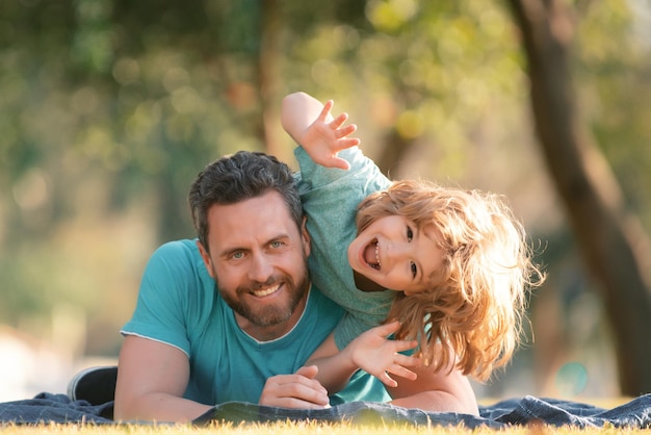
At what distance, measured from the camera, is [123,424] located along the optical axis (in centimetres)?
589

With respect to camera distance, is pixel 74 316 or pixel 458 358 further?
pixel 74 316

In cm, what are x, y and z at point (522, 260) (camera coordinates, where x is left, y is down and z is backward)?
(-81, 18, -684)

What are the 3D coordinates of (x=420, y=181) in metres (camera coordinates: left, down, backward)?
(-0.41, -0.15, -7.21)

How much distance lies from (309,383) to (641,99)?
62.4 ft

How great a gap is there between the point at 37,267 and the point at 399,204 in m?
50.2

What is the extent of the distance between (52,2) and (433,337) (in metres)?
11.1

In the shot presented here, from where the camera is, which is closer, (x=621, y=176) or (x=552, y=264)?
(x=621, y=176)

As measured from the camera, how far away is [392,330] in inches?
252

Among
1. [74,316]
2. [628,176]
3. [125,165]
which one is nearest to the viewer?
[125,165]

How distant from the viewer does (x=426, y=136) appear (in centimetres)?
2134

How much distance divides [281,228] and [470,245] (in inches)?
30.2

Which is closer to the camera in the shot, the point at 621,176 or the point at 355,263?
the point at 355,263

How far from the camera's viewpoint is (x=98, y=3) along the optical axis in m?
15.2

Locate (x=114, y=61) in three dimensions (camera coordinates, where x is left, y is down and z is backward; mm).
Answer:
(2200, -1624, -17499)

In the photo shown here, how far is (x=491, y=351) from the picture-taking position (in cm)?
677

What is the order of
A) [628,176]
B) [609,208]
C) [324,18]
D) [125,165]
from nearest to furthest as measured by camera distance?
[609,208] → [324,18] → [125,165] → [628,176]

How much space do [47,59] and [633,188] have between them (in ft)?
45.6

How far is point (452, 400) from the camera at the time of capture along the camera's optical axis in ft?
22.3

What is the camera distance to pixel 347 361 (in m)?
6.42

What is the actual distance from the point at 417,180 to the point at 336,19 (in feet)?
34.8

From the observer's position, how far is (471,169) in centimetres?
3310

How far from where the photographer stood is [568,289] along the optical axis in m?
43.9
